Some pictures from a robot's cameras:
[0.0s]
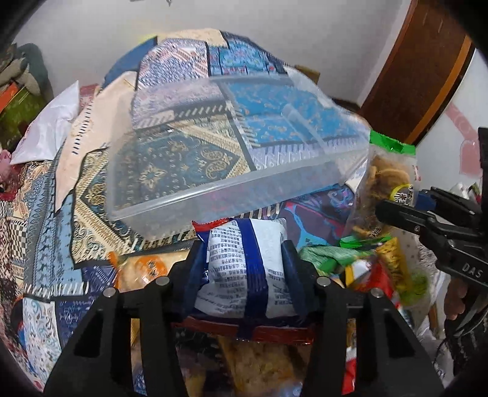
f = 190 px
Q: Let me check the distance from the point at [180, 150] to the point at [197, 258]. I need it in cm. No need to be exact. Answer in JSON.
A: {"value_cm": 16}
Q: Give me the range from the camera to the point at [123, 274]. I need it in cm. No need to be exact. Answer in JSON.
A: {"value_cm": 12}
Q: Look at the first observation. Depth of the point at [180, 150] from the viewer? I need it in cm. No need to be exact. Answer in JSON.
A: {"value_cm": 22}
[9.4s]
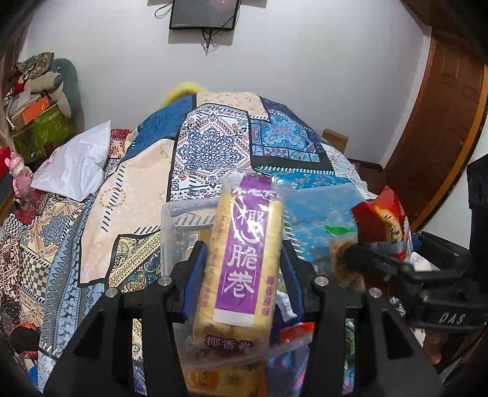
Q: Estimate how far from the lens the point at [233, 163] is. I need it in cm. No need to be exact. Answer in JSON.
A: {"value_cm": 40}
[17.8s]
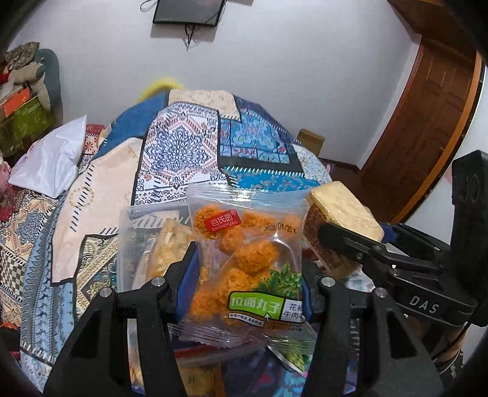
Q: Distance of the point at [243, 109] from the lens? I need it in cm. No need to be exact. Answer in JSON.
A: {"value_cm": 51}
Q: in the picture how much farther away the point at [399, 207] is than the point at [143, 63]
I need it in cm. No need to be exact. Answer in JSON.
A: {"value_cm": 57}
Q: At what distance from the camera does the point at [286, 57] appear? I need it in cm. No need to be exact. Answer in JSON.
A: {"value_cm": 101}
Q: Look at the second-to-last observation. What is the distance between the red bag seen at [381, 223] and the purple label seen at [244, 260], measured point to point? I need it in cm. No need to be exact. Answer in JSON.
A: {"value_cm": 12}
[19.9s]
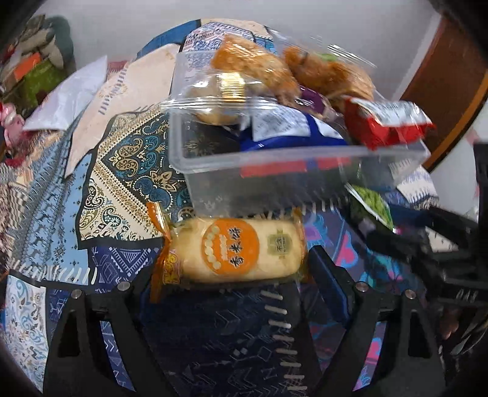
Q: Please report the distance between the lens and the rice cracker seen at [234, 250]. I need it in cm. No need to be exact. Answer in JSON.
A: {"value_cm": 9}
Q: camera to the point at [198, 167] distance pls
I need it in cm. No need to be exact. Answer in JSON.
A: {"value_cm": 7}
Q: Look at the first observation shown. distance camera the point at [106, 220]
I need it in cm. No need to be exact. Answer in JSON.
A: {"value_cm": 17}
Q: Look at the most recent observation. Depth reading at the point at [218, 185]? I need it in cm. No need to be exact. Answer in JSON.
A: {"value_cm": 9}
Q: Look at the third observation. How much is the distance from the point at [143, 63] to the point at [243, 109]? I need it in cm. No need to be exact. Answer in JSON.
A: {"value_cm": 94}
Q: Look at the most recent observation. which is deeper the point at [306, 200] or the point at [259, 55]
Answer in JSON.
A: {"value": "point at [306, 200]"}
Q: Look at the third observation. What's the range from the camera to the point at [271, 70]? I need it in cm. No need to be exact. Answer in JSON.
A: {"value_cm": 108}
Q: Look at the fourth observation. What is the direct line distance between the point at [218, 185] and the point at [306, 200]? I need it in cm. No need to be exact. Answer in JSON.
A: {"value_cm": 8}
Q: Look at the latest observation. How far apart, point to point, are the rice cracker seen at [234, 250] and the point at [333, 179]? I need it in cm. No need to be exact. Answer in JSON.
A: {"value_cm": 8}
